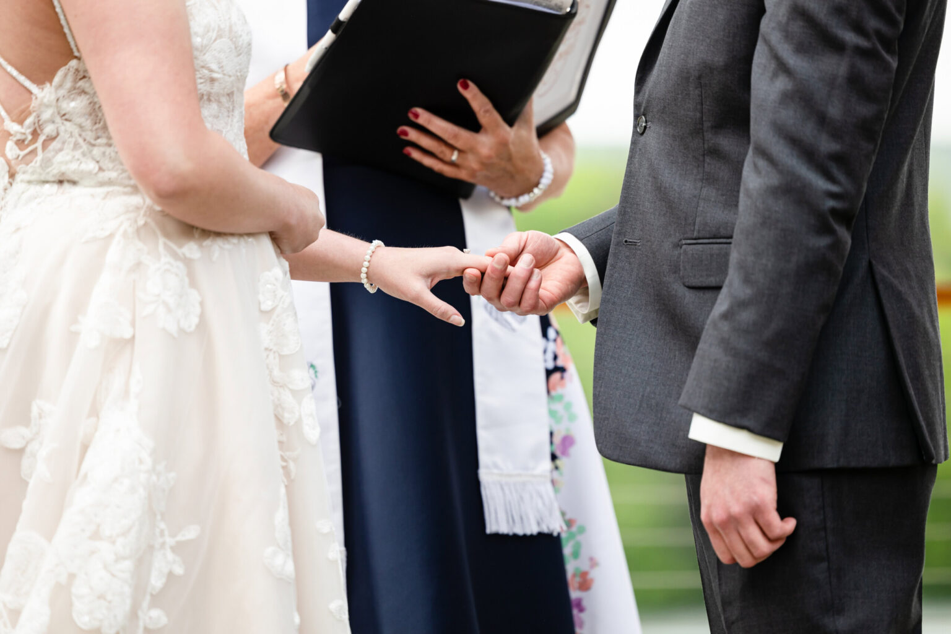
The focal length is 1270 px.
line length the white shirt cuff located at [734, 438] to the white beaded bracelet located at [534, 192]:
0.6 metres
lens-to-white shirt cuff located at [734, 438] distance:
1.0 metres
